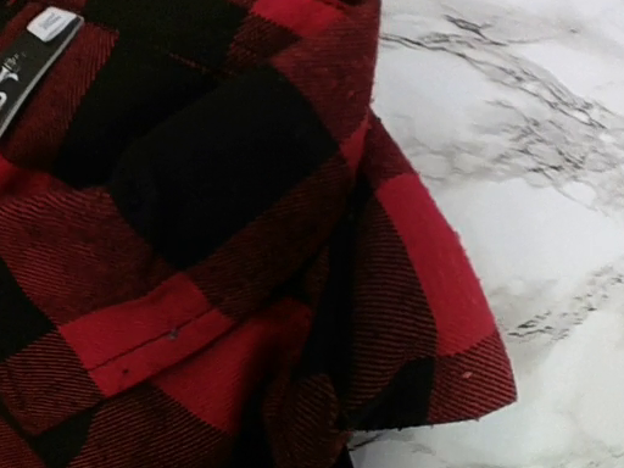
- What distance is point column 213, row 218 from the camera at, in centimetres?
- 7.9 cm.
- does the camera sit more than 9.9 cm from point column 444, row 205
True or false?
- True.
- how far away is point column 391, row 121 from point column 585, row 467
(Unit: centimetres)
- 13.5 cm.
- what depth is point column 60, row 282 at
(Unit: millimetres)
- 77 mm.
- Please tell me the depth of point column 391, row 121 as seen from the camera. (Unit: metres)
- 0.131 m.
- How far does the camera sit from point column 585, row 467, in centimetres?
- 10.6 cm.
